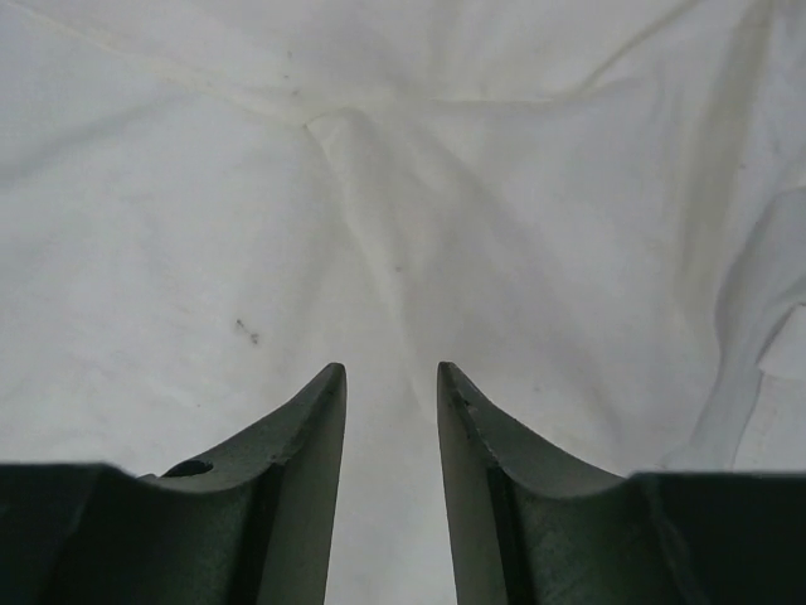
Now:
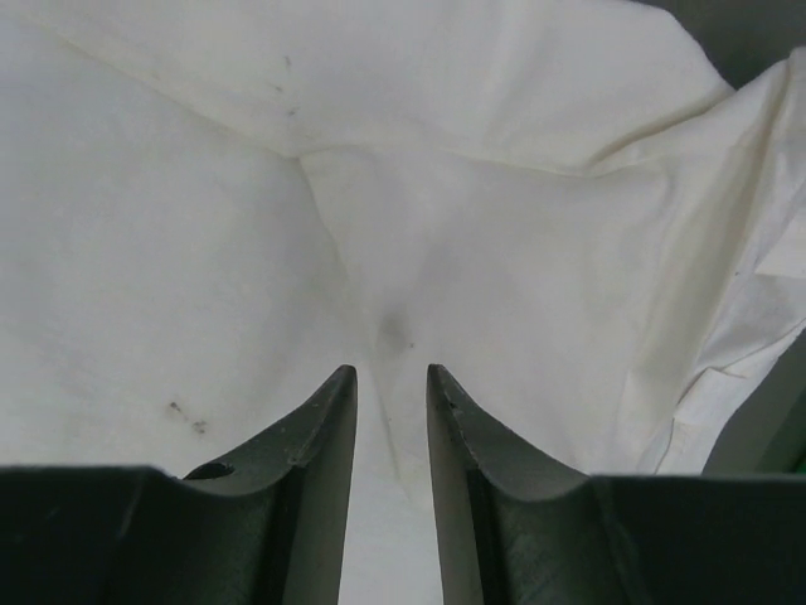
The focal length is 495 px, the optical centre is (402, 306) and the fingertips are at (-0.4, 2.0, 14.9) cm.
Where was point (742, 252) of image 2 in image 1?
[746, 139]
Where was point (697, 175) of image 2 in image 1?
[692, 69]
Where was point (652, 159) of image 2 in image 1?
[641, 64]
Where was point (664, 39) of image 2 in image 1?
out of view
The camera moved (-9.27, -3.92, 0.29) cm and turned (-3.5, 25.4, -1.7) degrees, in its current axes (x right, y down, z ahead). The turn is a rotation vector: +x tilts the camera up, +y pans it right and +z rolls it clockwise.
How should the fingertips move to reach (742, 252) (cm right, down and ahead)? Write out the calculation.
In image 1: (746, 139)
Lens distortion: small
Without the rotation = (746, 139) rotated by (3.5, -25.4, 1.7) degrees = (492, 142)
Parallax in x = 492 - 742 = -250 px
Pixels from centre = 492 - 402 = 90 px
Depth = (focal length * move right - pixels from centre * move ahead) / parallax = (495 * (-9.27) - 90 * 0.29) / (-250) = (-4588.65 - 26.1) / (-250) = -4614.75 / (-250) = 18.5 cm
Right of the camera ~ 12.9 cm
Down from the camera ~ -2.0 cm
From the fingertips = (right, down, depth) - fingertips = (12.9, -2.0, 18.5) - (-0.4, 2.0, 14.9) = (13.3, -4.0, 3.6) cm
Between the fingers? no
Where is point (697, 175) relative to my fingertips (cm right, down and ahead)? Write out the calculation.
In image 1: (692, 69)
Lens distortion: small
Without the rotation = (692, 69) rotated by (3.5, -25.4, 1.7) degrees = (455, 72)
Parallax in x = 455 - 697 = -242 px
Pixels from centre = 455 - 402 = 53 px
Depth = (focal length * move right - pixels from centre * move ahead) / parallax = (495 * (-9.27) - 53 * 0.29) / (-242) = (-4588.65 - 15.37) / (-242) = -4604.02 / (-242) = 19.0 cm
Right of the camera = (x - centre x) * depth / focal length = (697 - 402) * 19.0 / 495 = 11.3 cm
Down from the camera = (y - centre y) * depth / focal length = (175 - 306) * 19.0 / 495 = -5.0 cm
From the fingertips = (right, down, depth) - fingertips = (11.3, -5.0, 19.0) - (-0.4, 2.0, 14.9) = (11.7, -7.0, 4.1) cm
Between the fingers? no
